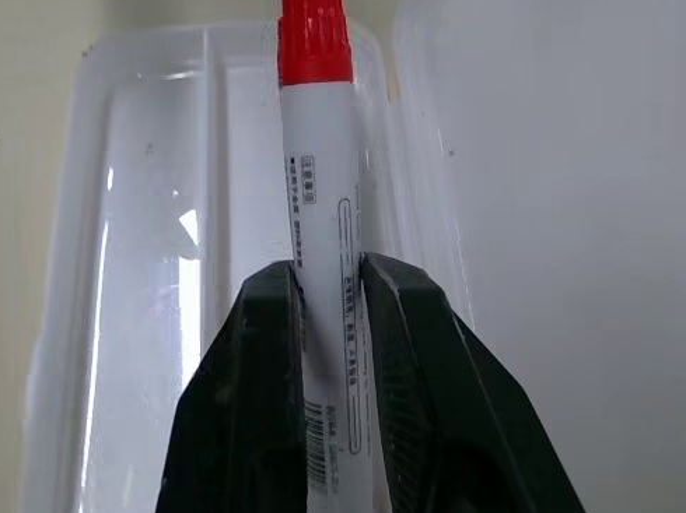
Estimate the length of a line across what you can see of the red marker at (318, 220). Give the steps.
Physical size ≈ 1.2 cm
Opposite edges: (290, 222), (360, 218)
Size in pixels = √((360 − 290)² + (222 − 218)²) = 70 px
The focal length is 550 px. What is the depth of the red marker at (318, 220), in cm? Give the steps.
Distance = focal length × physical size ÷ size in pixels = 550 × 1.2 ÷ 70 = 9.4 cm
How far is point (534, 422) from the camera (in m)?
0.063
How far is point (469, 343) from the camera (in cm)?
7.0
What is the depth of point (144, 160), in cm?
17.9
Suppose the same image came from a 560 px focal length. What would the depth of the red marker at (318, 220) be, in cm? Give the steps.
Distance = focal length × physical size ÷ size in pixels = 560 × 1.2 ÷ 70 = 9.6 cm
